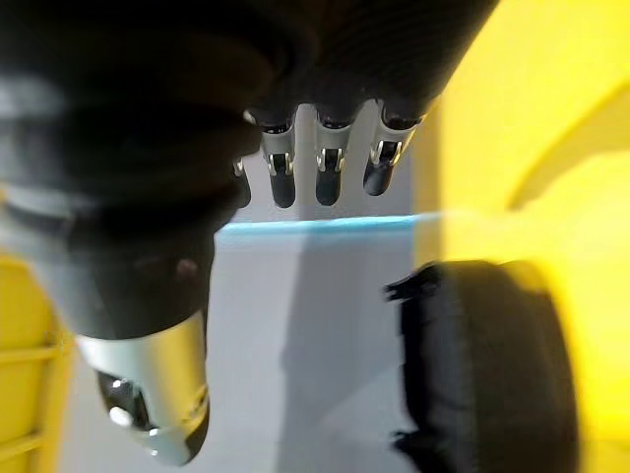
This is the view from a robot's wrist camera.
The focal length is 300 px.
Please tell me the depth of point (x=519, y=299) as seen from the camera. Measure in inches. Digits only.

4.6

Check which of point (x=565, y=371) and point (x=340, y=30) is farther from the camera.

point (x=565, y=371)

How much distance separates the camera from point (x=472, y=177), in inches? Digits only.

8.7

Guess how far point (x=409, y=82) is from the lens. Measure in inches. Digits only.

3.2

